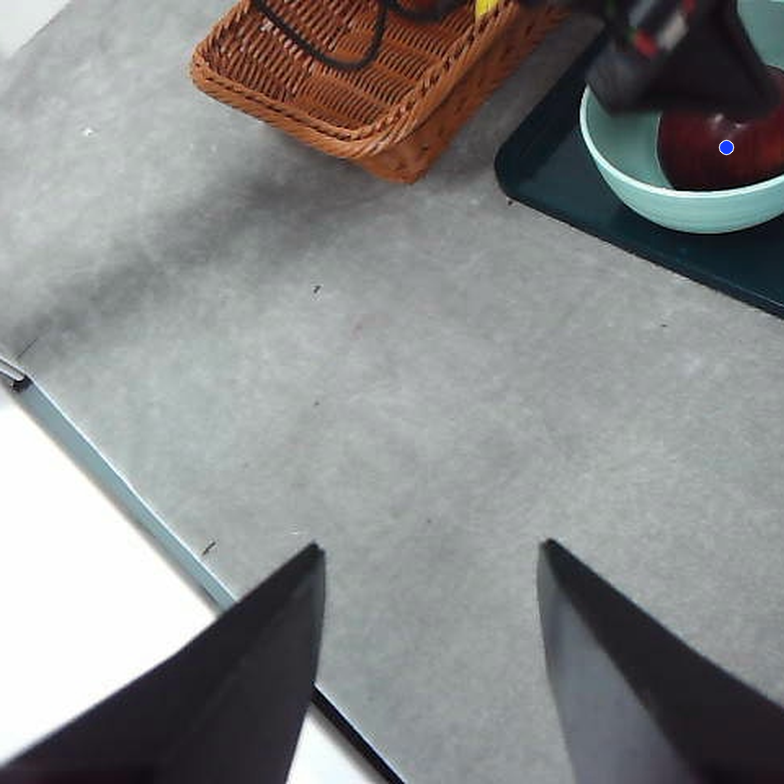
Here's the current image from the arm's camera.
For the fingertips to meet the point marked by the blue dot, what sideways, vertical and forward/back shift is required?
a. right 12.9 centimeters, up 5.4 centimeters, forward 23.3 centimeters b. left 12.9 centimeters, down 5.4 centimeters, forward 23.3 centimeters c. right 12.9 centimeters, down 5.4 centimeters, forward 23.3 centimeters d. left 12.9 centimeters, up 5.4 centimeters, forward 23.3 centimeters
a
